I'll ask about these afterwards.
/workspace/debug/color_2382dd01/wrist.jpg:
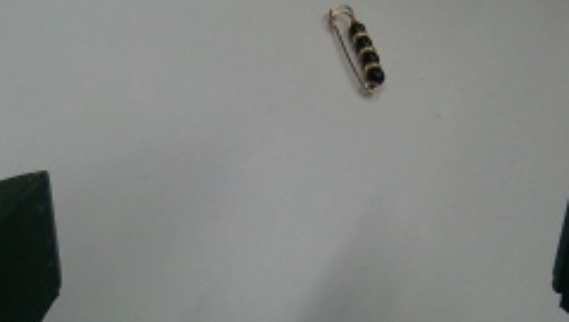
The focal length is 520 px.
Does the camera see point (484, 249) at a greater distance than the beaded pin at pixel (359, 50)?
No.
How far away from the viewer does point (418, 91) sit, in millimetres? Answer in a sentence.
It's about 225mm away.
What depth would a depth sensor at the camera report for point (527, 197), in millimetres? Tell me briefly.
About 200mm from the camera.
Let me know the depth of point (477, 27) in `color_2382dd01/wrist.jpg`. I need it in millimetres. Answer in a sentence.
I'd estimate 267mm.
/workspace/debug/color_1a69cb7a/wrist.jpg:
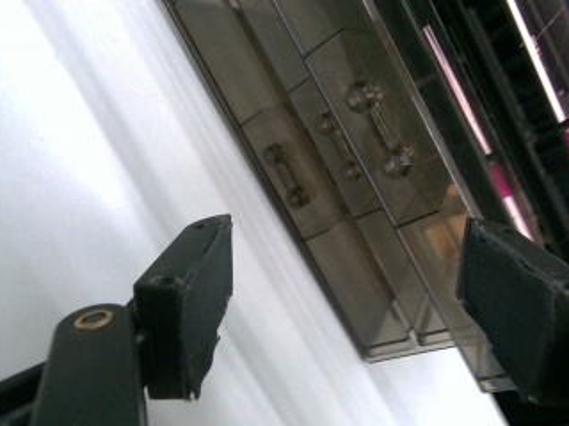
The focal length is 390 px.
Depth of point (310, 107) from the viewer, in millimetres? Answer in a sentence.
It's 187mm away.
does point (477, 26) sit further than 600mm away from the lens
Yes.
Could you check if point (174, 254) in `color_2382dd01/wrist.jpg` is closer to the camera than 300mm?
Yes.
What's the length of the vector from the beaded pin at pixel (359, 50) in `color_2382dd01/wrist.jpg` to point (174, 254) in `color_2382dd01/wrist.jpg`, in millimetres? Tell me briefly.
About 121mm, straight-line.
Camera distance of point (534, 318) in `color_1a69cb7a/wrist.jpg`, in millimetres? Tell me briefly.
69mm from the camera.
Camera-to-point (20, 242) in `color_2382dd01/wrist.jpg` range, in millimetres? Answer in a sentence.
The depth is 73mm.
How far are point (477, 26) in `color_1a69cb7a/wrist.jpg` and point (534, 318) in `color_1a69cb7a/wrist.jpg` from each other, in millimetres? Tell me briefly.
Approximately 1543mm.
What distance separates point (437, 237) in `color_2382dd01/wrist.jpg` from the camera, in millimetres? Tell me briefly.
Maybe 178mm.
